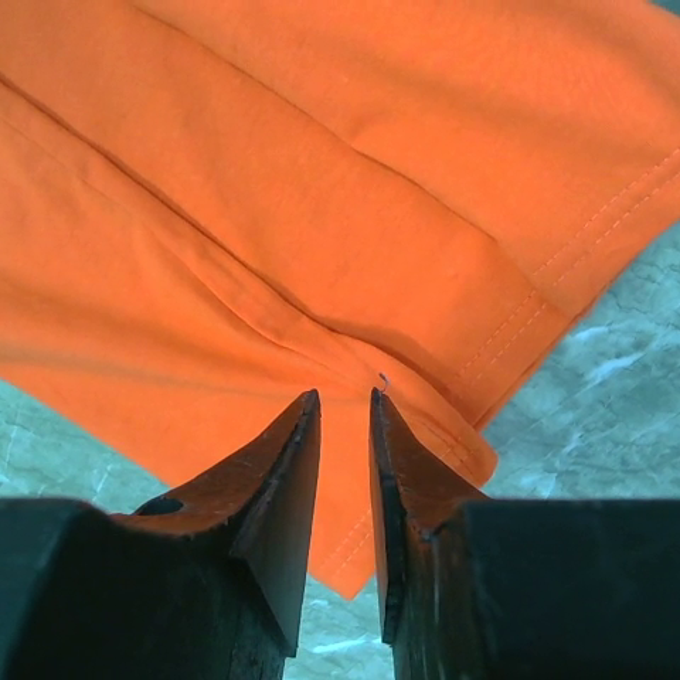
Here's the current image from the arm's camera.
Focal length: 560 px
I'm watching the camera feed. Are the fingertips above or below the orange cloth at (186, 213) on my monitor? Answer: Below.
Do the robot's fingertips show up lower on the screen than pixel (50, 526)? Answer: No.
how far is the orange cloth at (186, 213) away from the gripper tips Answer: Roughly 10.0 cm.
